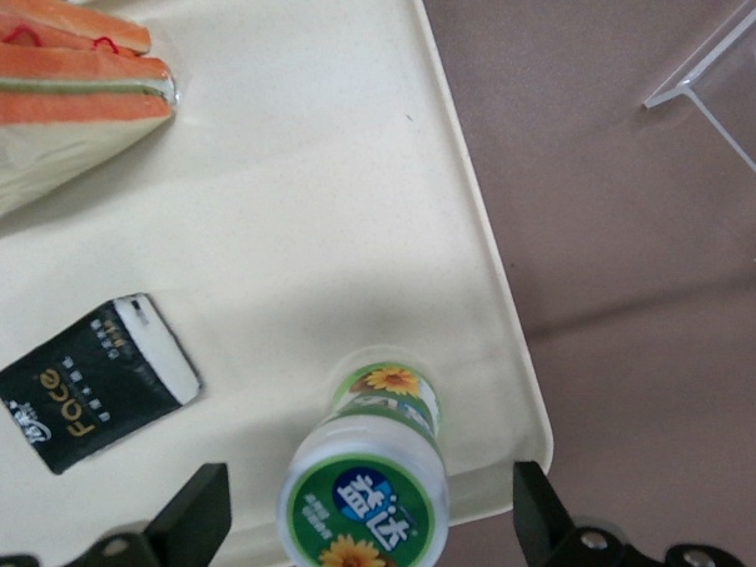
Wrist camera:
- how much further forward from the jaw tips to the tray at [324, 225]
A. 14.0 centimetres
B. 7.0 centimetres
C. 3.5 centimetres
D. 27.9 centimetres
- B
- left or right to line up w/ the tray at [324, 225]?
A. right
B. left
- B
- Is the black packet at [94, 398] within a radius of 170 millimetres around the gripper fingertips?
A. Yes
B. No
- A
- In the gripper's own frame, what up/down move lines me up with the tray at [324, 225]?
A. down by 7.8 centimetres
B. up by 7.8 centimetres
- B
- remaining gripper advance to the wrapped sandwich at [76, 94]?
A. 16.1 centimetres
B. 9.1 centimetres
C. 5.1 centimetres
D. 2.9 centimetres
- D
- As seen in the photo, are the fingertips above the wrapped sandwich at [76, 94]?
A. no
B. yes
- A
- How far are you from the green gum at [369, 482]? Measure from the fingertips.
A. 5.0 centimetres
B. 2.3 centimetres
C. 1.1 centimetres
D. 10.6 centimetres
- C
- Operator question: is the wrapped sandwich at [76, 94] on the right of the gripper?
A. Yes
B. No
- B
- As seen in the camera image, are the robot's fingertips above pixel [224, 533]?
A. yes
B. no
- A
